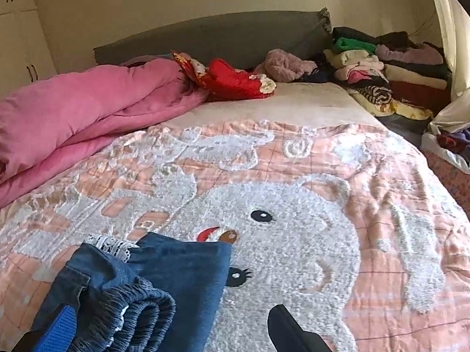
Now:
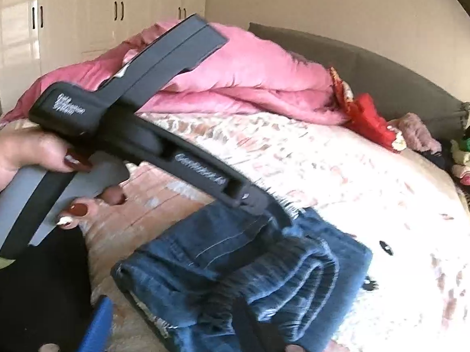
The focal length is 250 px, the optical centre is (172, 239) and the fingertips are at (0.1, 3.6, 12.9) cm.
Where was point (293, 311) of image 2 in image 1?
out of view
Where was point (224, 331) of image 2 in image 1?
out of view
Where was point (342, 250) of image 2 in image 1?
[188, 263]
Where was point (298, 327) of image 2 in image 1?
out of view
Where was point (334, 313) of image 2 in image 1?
[191, 339]
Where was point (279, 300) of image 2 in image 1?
out of view
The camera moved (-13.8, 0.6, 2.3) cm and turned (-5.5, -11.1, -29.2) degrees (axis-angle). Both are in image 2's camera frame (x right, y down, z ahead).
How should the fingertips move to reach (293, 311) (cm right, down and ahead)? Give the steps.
Match in image 1: out of view, so can't triangulate
Depth ≈ 17.4 cm
Right of the camera ≈ 9.6 cm
Down from the camera ≈ 5.7 cm
Offset = (right, down, depth) − fingertips = (9.6, 5.7, 17.4) − (0.1, 3.6, 12.9) = (9.5, 2.1, 4.5) cm
Would closing now pinch that exact spot? no
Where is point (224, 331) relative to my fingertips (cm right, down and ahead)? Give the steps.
Match in image 1: out of view, so can't triangulate
Depth ≈ 18.7 cm
Right of the camera ≈ 4.2 cm
Down from the camera ≈ 7.4 cm
Offset = (right, down, depth) − fingertips = (4.2, 7.4, 18.7) − (0.1, 3.6, 12.9) = (4.1, 3.8, 5.8) cm
Would closing now pinch that exact spot? no
